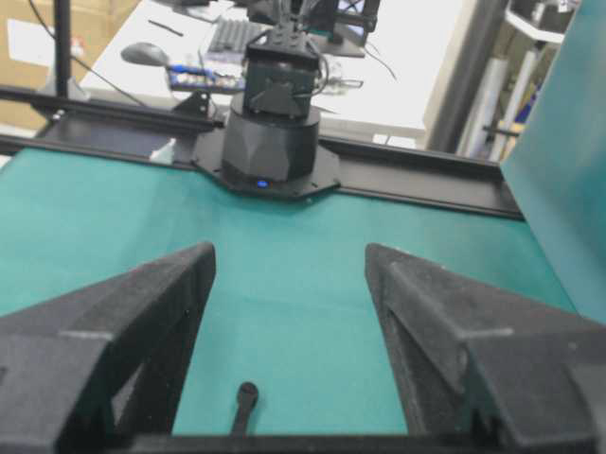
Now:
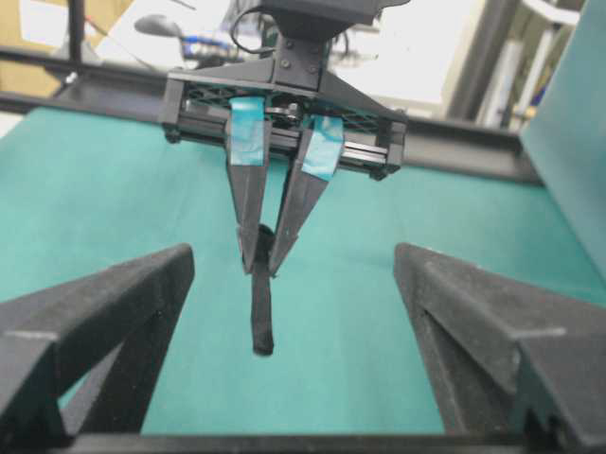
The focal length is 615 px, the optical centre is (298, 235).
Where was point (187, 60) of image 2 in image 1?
[174, 90]
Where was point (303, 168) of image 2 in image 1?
moved
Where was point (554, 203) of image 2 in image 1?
[533, 236]
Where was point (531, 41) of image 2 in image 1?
[516, 56]
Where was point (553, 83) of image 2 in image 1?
[531, 117]
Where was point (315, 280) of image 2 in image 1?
[299, 326]
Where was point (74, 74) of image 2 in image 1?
[60, 111]
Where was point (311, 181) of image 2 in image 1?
moved
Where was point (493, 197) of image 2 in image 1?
[474, 231]
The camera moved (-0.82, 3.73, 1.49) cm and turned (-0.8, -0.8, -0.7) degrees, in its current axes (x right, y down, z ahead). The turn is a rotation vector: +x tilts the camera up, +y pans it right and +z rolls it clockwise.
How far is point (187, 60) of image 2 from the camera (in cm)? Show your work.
In image 1: (174, 90)
Lens distortion: small
With the camera's turn undone = (174, 90) rotated by (0.8, 0.8, 0.7) degrees = (184, 80)
Disparity in y = 80 - 60 = 20 px
Pixels from centre = 80 - 235 = -155 px
Depth = (focal length * move down - pixels from centre * move ahead) / disparity = (615 * 3.73 - (-155) * 1.49) / 20 = (2293.95 - (-230.95)) / 20 = 2524.9 / 20 = 126.2 cm
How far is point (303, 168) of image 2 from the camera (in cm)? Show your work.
In image 1: it moved, so can't triangulate
Estimated depth ~ 30.9 cm
